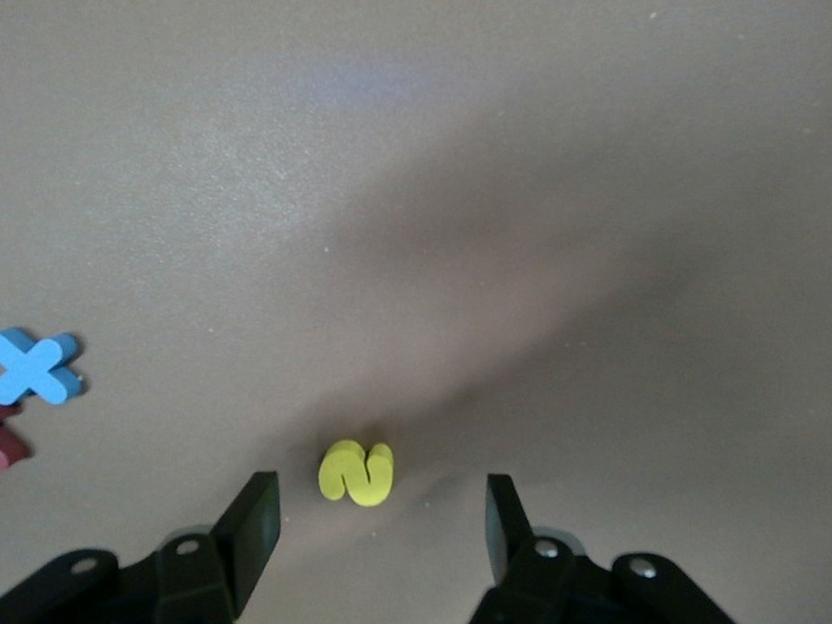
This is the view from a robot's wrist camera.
1. Up or down from the gripper's aim in the wrist cam: how far to the blue cross at (38, 368) in m?
up: 0.042
2. Side offset from my fingertips to the blue cross at (38, 368) in m?
left: 0.112
